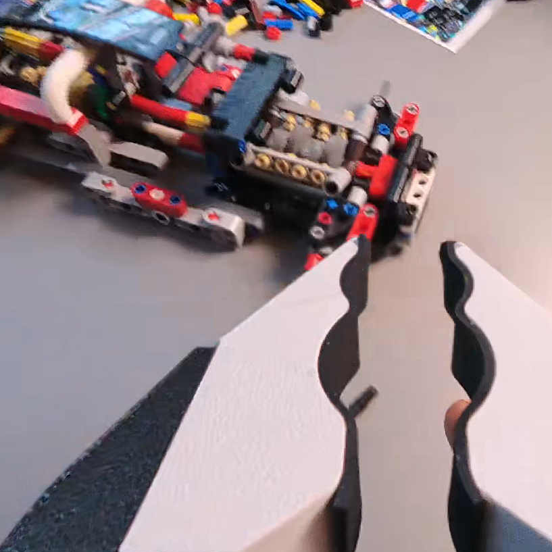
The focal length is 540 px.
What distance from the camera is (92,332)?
0.807 ft

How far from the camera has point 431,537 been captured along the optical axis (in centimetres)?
18.7

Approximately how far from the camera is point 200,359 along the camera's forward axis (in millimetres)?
100

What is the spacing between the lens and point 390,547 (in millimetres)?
188

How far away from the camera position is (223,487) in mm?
74

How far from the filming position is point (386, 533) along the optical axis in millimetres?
190

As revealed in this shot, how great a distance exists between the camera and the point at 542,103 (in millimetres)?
286

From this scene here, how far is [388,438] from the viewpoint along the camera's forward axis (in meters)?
0.207
